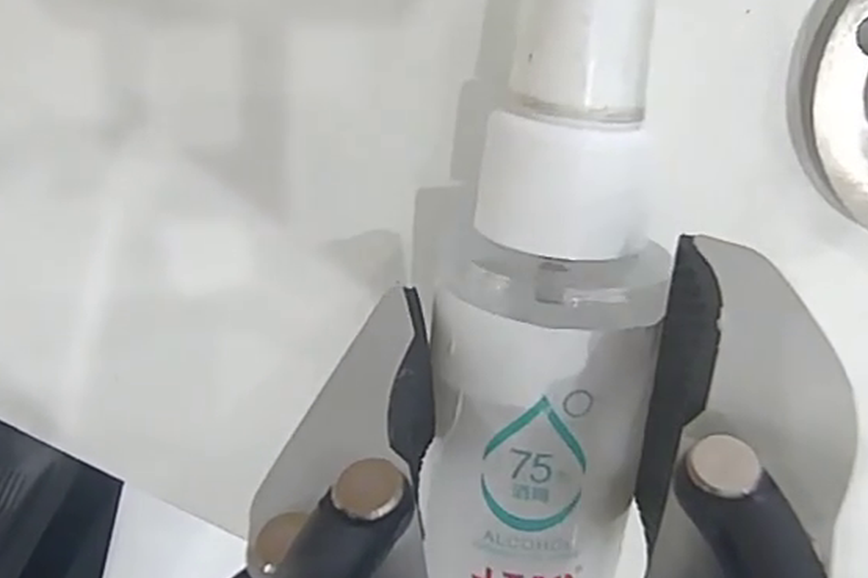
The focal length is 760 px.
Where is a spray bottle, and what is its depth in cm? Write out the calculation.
Location: (550, 303)
Edges: (434, 303), (655, 340)
Span in pixels = sqrt((655 - 434)^2 + (340 - 303)^2) = 224 px
Real span ≈ 3.4 cm
Distance from the camera = focal length * real span / span in pixels = 760 * 3.4 / 224 = 11.5 cm
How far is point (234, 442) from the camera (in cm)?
17.1
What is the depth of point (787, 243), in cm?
14.0
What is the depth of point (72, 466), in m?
0.61
